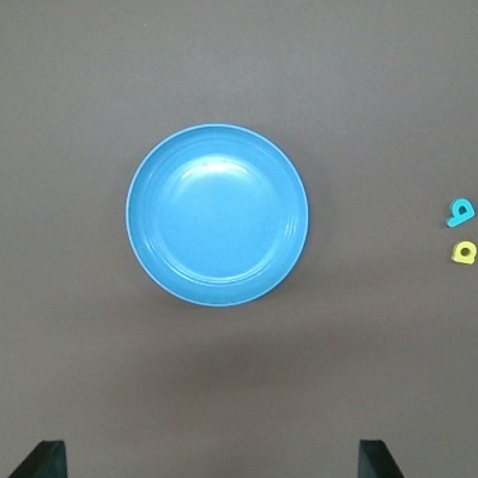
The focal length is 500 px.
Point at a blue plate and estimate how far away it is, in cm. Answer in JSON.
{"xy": [216, 216], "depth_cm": 54.9}
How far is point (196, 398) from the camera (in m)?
0.596
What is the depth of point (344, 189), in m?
0.551
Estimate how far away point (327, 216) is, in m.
0.557
